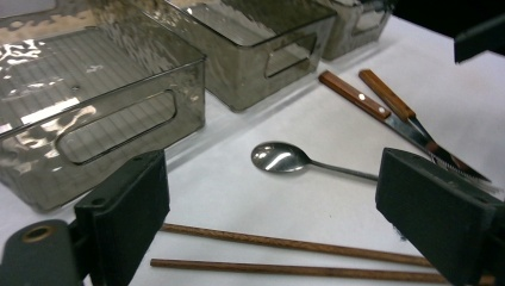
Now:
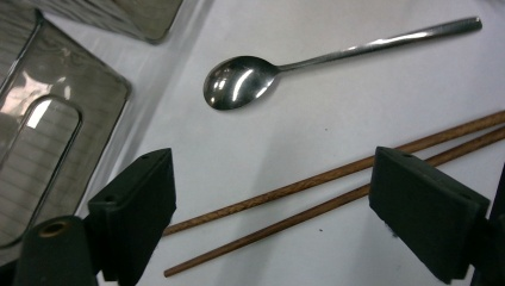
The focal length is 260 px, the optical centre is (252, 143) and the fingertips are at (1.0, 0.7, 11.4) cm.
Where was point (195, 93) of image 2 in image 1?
[246, 150]
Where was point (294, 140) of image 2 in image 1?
[304, 212]
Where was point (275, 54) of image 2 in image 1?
[311, 153]
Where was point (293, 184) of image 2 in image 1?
[292, 240]
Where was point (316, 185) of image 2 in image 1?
[310, 250]
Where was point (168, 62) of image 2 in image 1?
[236, 125]
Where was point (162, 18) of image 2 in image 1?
[246, 101]
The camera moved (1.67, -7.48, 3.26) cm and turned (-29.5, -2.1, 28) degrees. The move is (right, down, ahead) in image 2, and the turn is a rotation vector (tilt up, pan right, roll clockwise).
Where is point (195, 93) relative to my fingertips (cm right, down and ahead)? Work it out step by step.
Match in image 1: (246, 150)
Lens distortion: small
Without the rotation = (246, 150) rotated by (29.5, 2.1, -28) degrees = (224, 11)
Shift in y = 11 - 93 = -82 px
Pixels from centre = 11 - 143 = -132 px
Depth = (focal length × move down - pixels from centre × move ahead) / shift = (260 × (-7.48) - (-132) × 3.26) / (-82) = (-1944.8 - (-430.32)) / (-82) = -1514.48 / (-82) = 18.5 cm
Right of the camera = (x - centre x) × depth / focal length = (195 - 252) × 18.5 / 260 = -4.1 cm
Down from the camera = (y - centre y) × depth / focal length = (93 - 143) × 18.5 / 260 = -3.6 cm
From the fingertips = (right, down, depth) - fingertips = (-4.1, -3.6, 18.5) - (1.0, 0.7, 11.4) = (-5.1, -4.3, 7.1) cm
Is that point where the fingertips would close? no
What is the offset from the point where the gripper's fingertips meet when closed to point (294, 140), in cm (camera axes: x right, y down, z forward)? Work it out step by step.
Match in image 1: (304, 212)
Lens distortion: small
Without the rotation = (304, 212) rotated by (29.5, 2.1, -28) degrees = (309, 44)
Shift in y = 44 - 140 = -96 px
Pixels from centre = 44 - 143 = -99 px
Depth = (focal length × move down - pixels from centre × move ahead) / shift = (260 × (-7.48) - (-99) × 3.26) / (-96) = (-1944.8 - (-322.74)) / (-96) = -1622.06 / (-96) = 16.9 cm
Right of the camera = (x - centre x) × depth / focal length = (294 - 252) × 16.9 / 260 = 2.7 cm
Down from the camera = (y - centre y) × depth / focal length = (140 - 143) × 16.9 / 260 = -0.2 cm
From the fingertips = (right, down, depth) - fingertips = (2.7, -0.2, 16.9) - (1.0, 0.7, 11.4) = (1.7, -0.9, 5.5) cm
Is that point where the fingertips would close? no
